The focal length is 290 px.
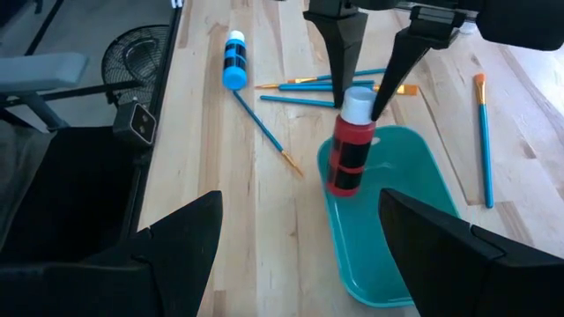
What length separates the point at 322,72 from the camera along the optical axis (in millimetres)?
411

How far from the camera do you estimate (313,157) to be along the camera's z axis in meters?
0.34

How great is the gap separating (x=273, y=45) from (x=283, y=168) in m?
0.22

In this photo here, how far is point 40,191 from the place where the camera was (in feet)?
1.79

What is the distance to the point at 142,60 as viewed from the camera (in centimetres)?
110.8

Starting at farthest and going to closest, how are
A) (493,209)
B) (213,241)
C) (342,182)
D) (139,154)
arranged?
(139,154) > (493,209) > (342,182) > (213,241)

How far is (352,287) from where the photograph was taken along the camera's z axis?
0.25m

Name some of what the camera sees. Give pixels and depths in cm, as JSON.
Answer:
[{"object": "blue tube", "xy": [234, 60], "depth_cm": 40.1}]

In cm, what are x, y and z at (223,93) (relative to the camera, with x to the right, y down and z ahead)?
(-8.4, -9.1, 42.0)

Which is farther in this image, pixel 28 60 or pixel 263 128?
pixel 28 60

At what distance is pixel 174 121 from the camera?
0.41 m

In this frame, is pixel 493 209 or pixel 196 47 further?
pixel 196 47

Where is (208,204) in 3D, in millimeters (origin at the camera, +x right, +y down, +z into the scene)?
(-23, 15, 91)

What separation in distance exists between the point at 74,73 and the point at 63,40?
1.99 m

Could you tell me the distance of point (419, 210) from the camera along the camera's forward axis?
84 mm

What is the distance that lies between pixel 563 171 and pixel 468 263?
1.108 ft

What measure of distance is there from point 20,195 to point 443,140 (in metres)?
0.71

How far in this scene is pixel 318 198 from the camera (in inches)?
12.52
